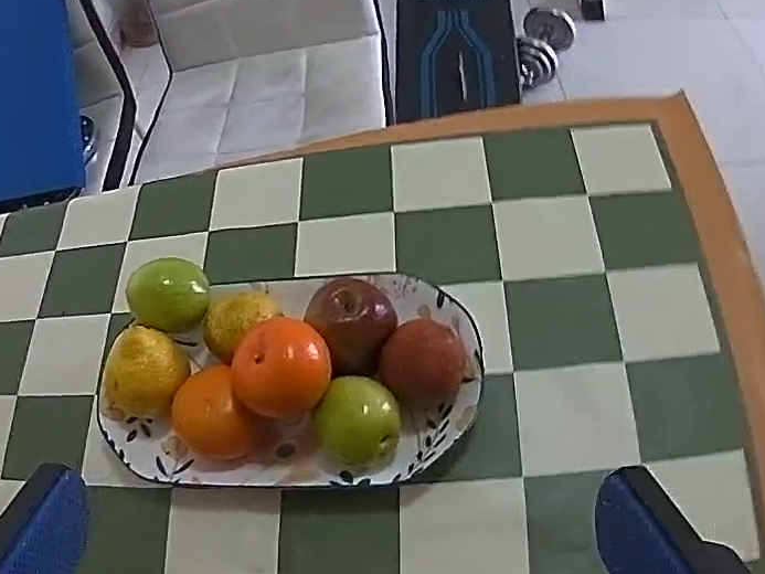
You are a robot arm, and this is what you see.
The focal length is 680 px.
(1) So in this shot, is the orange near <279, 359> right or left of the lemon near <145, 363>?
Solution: Right
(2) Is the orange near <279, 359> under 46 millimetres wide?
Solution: No
